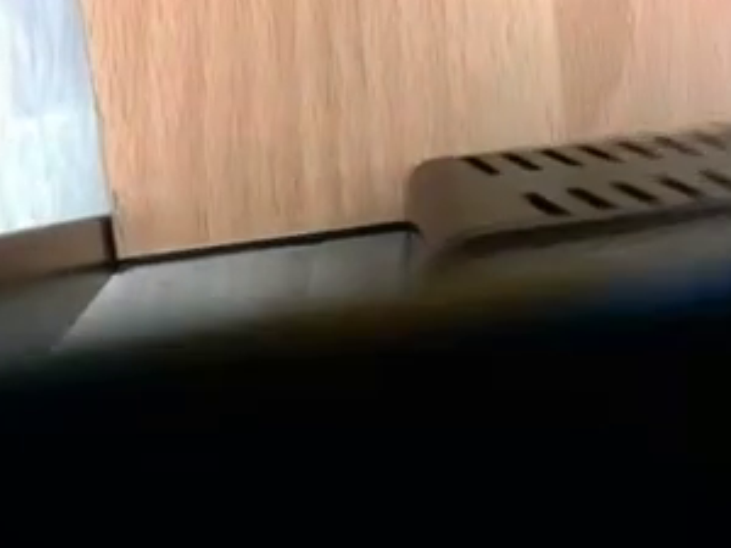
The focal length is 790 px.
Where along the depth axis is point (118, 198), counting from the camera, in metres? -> roughly 0.139 m
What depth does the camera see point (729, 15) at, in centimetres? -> roughly 16.4 cm
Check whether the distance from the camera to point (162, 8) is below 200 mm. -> yes
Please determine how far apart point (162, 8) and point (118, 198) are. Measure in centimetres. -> roughly 3.4 cm
